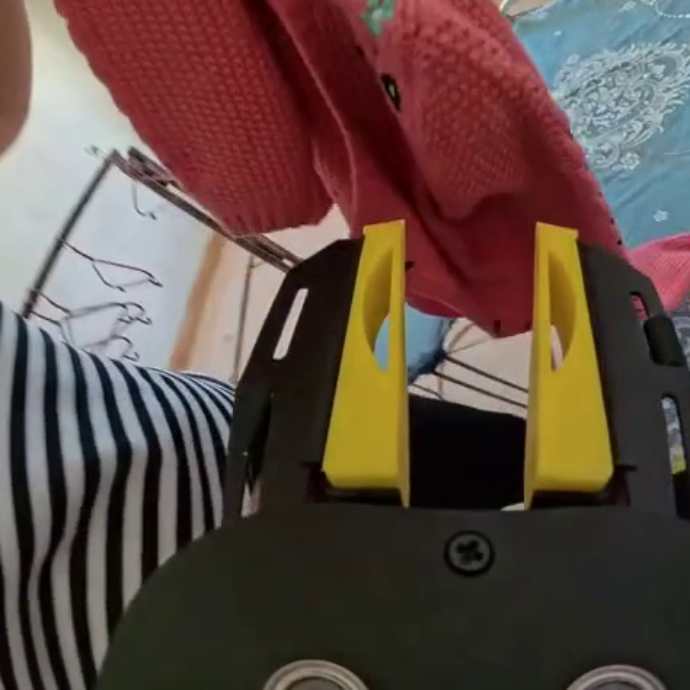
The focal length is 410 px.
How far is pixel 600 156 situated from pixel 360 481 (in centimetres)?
89.7

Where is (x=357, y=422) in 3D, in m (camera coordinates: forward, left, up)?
(0.074, -0.002, -0.014)

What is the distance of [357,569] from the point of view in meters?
0.05

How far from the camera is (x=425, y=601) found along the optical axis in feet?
0.16

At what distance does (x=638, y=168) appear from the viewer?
0.60 m

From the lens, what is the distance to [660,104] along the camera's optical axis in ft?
1.88

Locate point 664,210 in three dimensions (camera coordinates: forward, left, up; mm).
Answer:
(544, -565, 221)

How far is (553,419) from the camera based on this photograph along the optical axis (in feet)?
0.21

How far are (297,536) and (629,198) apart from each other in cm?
82.0

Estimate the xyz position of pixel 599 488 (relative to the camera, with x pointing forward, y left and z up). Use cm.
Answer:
(5.8, -3.9, -2.6)

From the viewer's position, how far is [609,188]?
642mm

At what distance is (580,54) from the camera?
0.76 meters

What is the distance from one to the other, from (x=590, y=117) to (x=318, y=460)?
999 mm

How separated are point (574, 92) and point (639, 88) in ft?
0.59

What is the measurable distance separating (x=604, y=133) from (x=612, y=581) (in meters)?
0.95

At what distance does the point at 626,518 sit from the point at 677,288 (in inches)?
24.68

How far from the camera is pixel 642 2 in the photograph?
62.7 cm

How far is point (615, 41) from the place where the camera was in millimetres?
685
